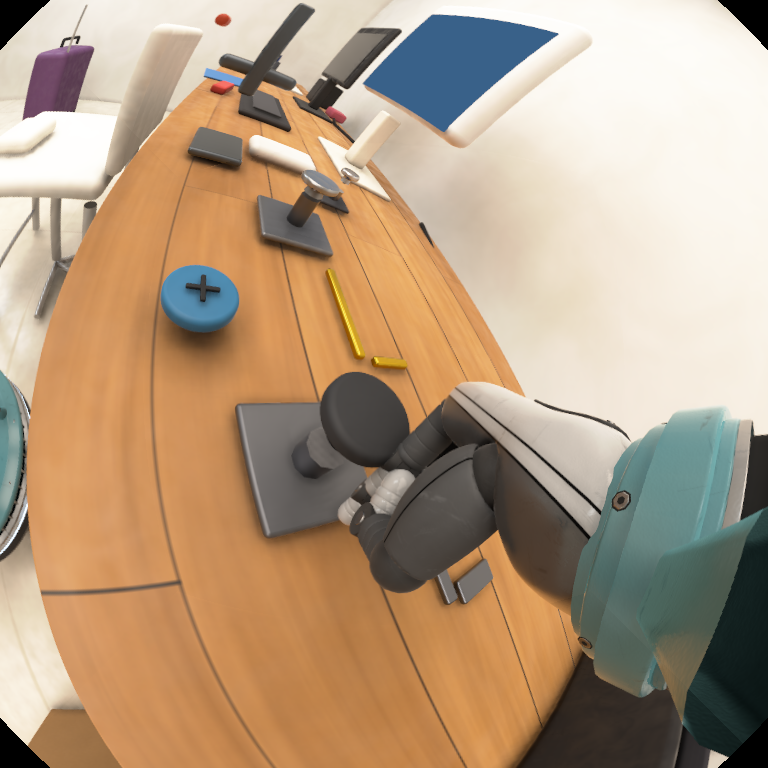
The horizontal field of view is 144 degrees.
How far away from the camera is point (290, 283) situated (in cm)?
30.0

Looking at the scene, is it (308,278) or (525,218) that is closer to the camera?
(308,278)

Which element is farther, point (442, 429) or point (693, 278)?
point (693, 278)

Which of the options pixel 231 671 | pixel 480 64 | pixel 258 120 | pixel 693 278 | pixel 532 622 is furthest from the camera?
pixel 258 120

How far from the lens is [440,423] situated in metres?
0.14

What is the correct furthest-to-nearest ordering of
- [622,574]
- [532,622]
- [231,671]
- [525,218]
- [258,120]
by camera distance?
[525,218]
[258,120]
[532,622]
[231,671]
[622,574]

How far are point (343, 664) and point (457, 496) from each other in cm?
17.1

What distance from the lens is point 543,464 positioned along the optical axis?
6.1 cm

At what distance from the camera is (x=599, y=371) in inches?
24.59

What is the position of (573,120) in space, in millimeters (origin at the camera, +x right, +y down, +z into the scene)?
(599, -832, 576)

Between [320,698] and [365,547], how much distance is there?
13.7 centimetres

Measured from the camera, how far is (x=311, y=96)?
45.94 inches

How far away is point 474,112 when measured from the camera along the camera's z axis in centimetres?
39.7

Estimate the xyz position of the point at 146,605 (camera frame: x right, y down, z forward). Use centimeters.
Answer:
(-12.5, 11.6, 9.6)

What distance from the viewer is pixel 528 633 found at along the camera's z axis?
0.25m

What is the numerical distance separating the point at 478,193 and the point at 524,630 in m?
1.12

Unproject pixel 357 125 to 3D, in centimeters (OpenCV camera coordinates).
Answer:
(-15.9, -155.0, 137.6)

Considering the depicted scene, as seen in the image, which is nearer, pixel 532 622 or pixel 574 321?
pixel 532 622

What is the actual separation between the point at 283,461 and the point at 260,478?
21 millimetres

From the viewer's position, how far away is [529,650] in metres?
0.23

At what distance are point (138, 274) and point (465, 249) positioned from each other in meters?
0.93

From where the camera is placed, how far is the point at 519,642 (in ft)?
0.76

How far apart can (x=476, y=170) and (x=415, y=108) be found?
0.46m
